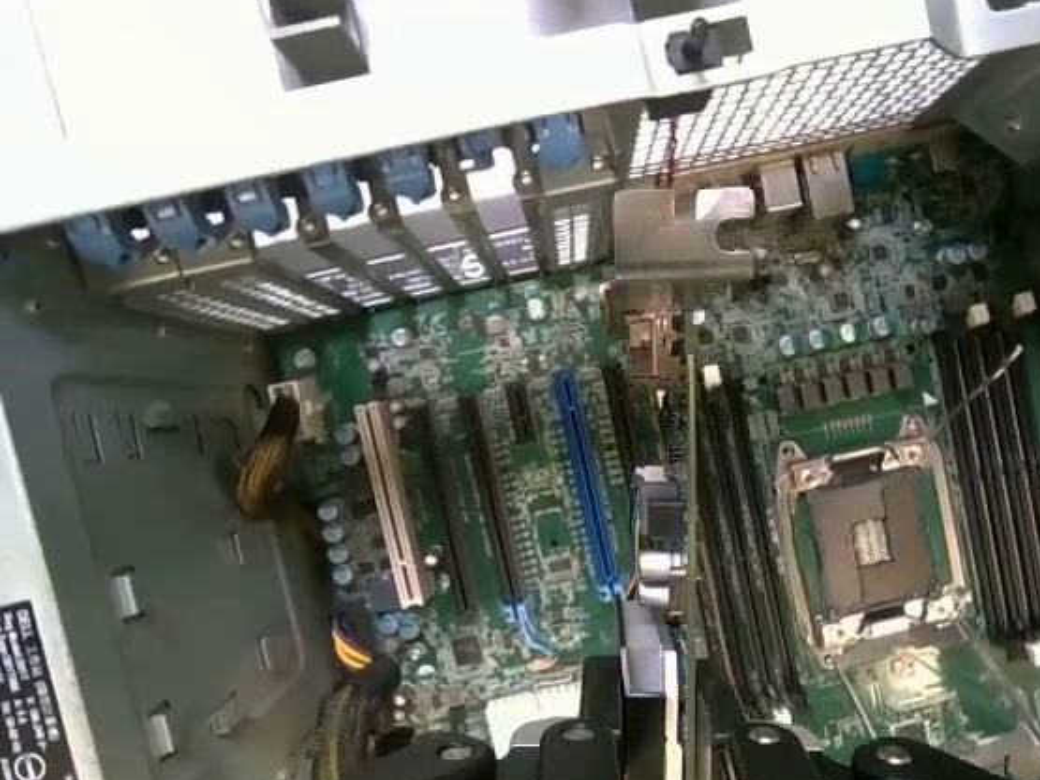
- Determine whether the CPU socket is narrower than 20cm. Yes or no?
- yes
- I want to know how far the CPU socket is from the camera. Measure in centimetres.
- 31.9cm
